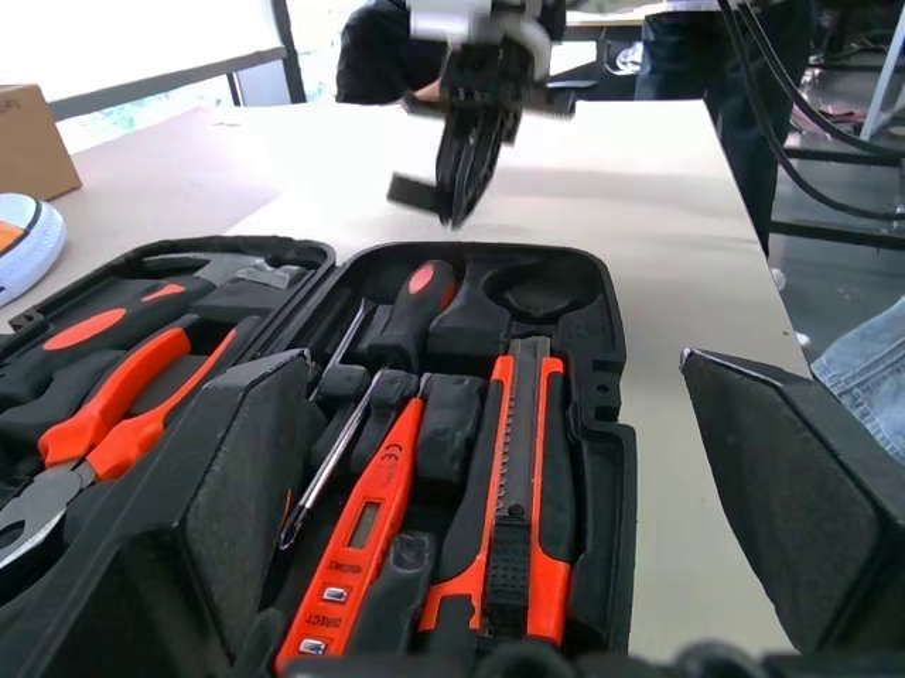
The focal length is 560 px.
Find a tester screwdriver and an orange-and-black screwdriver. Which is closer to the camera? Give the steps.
Tester screwdriver: pixel (429, 290), depth ~ 27.8 cm
Orange-and-black screwdriver: pixel (504, 571), depth ~ 15.2 cm
Comparison: 15.2 < 27.8
Answer: orange-and-black screwdriver
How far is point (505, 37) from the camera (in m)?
0.276
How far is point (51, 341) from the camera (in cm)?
25.7
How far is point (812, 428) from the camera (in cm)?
6.8
